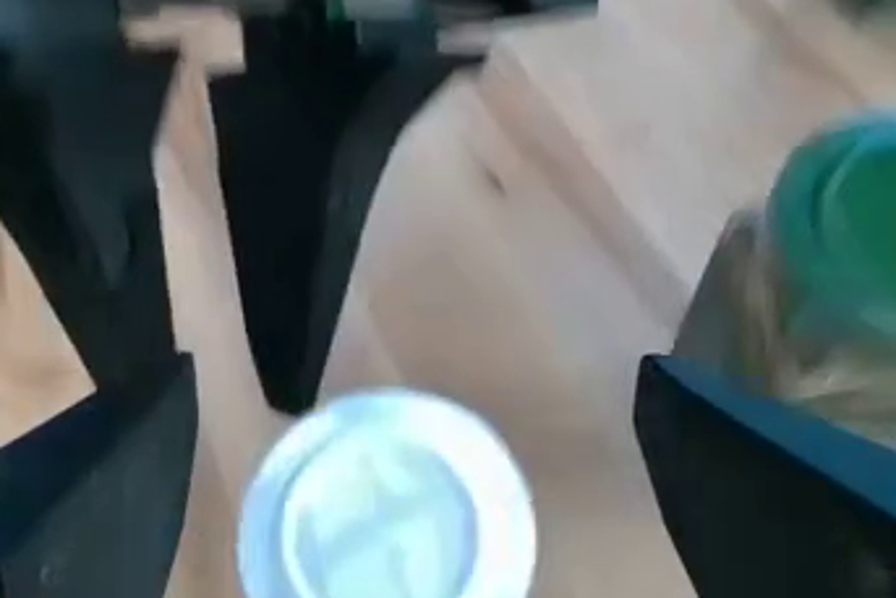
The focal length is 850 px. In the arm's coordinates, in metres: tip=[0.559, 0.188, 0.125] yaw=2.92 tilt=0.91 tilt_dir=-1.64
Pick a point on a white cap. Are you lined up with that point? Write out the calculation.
White cap: pixel (387, 518)
Where the gripper would land, going straight down: (439, 446)
Error right in the picture ≈ -0.009 m
Error up in the picture ≈ -0.010 m
Picture right, in the arm's axes = (cos(yaw), sin(yaw)) = (cos(2.92), sin(2.92)) = (-0.976, 0.220)
Picture up, in the arm's axes = (-sin(yaw), cos(yaw)) = (-0.220, -0.976)
Move = error right × picture right + error up × picture up = -0.009 × (-0.976, 0.220) + (-0.010) × (-0.220, -0.976) = (0.011, 0.008) m
Target = tip + move = (0.559, 0.188) + (0.011, 0.008) = (0.570, 0.196) m
Distance to move = √(0.011² + 0.008²) = 0.014 m
Lined up (within 0.02 m)? 0.014 < 0.02, so yes
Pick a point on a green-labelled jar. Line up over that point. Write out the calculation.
Green-labelled jar: pixel (886, 280)
Where the gripper would land, going straight down: (439, 446)
Error right in the picture ≈ 0.071 m
Error up in the picture ≈ 0.023 m
Picture right, in the arm's axes = (cos(yaw), sin(yaw)) = (cos(2.92), sin(2.92)) = (-0.976, 0.220)
Picture up, in the arm's axes = (-sin(yaw), cos(yaw)) = (-0.220, -0.976)
Move = error right × picture right + error up × picture up = 0.071 × (-0.976, 0.220) + 0.023 × (-0.220, -0.976) = (-0.074, -0.007) m
Target = tip + move = (0.559, 0.188) + (-0.074, -0.007) = (0.485, 0.181) m
Distance to move = √((-0.074)² + (-0.007)²) = 0.074 m
Lined up before the move (within 0.02 m)? 0.074 ≥ 0.02, so no
